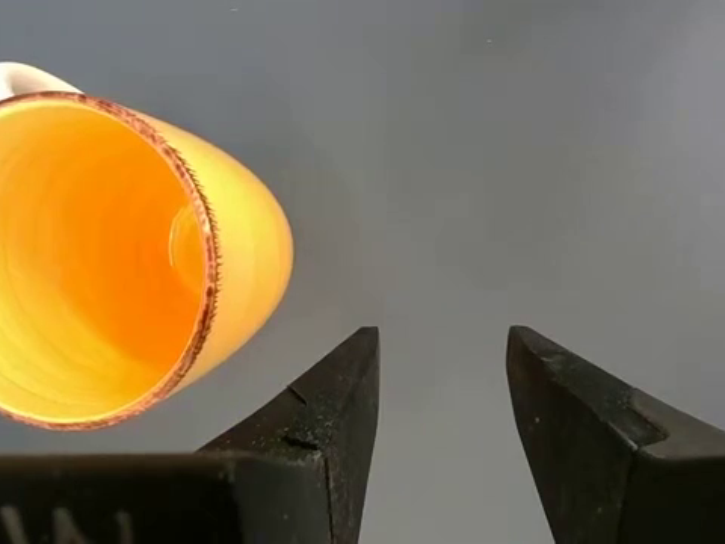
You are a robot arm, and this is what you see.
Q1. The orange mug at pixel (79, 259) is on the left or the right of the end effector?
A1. Left

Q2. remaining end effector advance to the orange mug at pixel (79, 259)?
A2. Approx. 6.4 cm

